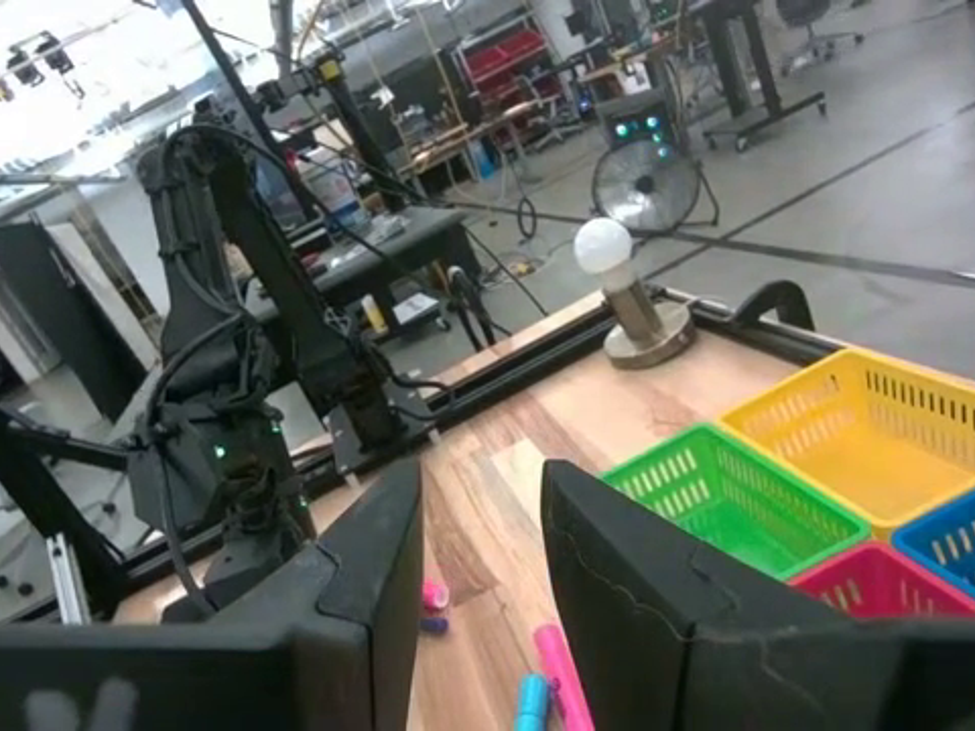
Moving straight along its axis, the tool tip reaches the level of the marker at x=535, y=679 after 20.4 cm.
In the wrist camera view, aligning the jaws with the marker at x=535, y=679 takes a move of 5.8 cm to the right and 25.2 cm down.
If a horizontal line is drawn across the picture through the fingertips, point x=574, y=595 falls below it.
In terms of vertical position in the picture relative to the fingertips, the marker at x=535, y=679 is further down.
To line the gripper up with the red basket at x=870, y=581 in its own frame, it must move 15.1 cm down.
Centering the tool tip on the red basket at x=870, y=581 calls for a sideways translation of 20.7 cm to the right.
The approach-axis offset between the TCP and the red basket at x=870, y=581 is 16.3 cm.
